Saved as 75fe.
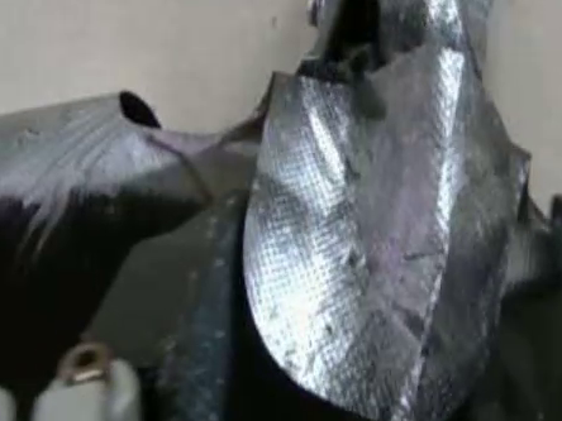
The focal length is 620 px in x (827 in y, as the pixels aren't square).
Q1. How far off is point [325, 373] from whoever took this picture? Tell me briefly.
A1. That's 108 mm.

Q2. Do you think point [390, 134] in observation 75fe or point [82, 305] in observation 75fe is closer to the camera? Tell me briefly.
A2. Point [390, 134] in observation 75fe sits closer.

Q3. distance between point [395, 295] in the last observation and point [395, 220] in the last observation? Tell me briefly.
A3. It comes to 10 mm.

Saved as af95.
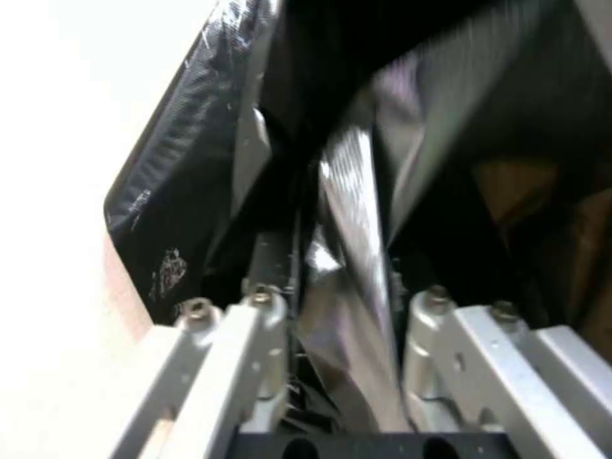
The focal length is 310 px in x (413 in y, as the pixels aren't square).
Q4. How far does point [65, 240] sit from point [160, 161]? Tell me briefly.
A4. Best guess: 76 mm.

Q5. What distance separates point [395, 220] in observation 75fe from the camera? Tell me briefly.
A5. Close to 111 mm.

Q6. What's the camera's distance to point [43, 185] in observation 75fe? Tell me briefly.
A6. I'd estimate 165 mm.

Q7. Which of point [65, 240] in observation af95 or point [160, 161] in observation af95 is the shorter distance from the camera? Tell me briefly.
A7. Point [160, 161] in observation af95 is closer.

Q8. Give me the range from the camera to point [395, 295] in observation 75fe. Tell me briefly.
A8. About 108 mm.

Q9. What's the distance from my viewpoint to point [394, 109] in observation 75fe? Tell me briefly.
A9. It's about 116 mm away.

